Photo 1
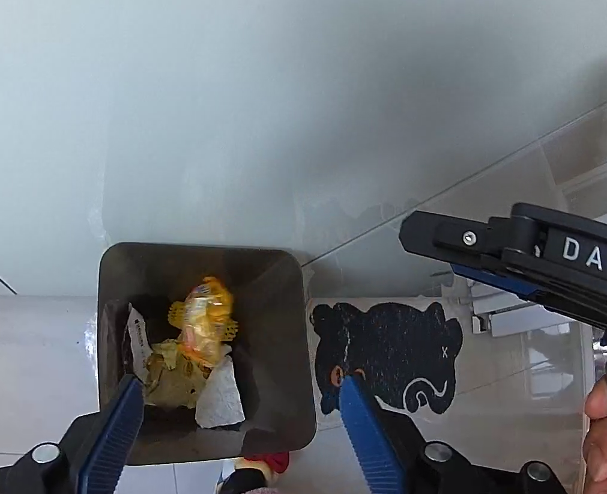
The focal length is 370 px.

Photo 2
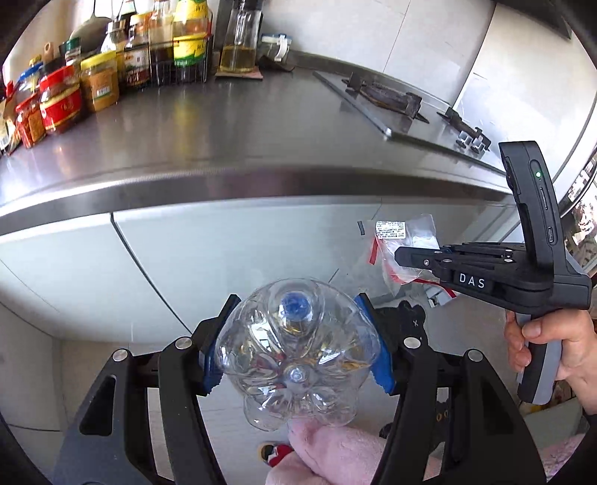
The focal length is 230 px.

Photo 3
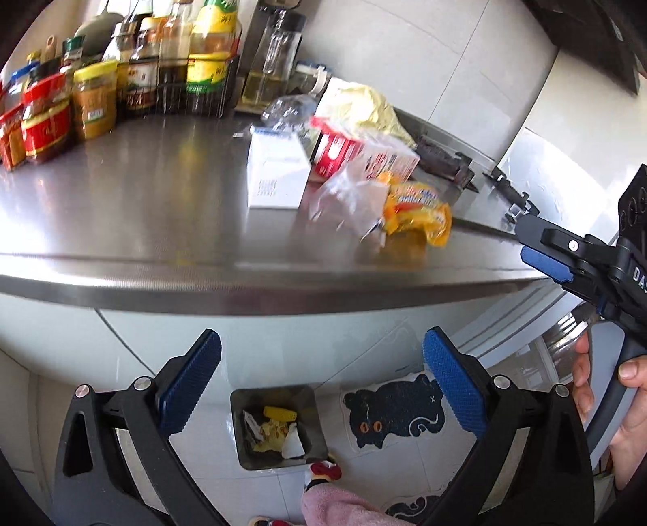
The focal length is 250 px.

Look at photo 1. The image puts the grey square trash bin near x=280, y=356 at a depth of 39.3 centimetres.
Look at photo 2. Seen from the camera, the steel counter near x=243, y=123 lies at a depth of 25.3 centimetres.
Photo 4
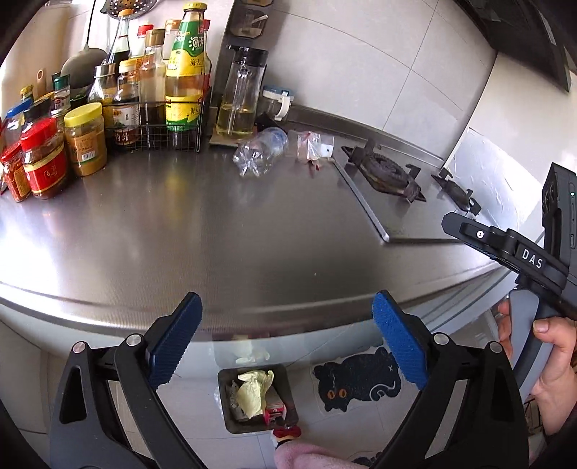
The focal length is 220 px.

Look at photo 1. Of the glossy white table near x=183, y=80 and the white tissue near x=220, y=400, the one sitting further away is the white tissue.
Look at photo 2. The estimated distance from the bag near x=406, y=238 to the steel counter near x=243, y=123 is 23.0 centimetres.
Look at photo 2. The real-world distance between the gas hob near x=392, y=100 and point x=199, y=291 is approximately 60.8 centimetres.
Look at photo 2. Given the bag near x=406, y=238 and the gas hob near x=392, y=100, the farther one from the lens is the gas hob.
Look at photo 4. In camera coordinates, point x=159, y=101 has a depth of 28.2 centimetres.
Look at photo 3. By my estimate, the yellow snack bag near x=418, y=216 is 23.2 centimetres from the camera.
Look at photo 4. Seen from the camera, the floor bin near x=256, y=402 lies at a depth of 48.6 centimetres.
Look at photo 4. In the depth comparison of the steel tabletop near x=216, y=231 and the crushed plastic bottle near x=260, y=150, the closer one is the steel tabletop.
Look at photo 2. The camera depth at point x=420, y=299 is 114.3 centimetres.
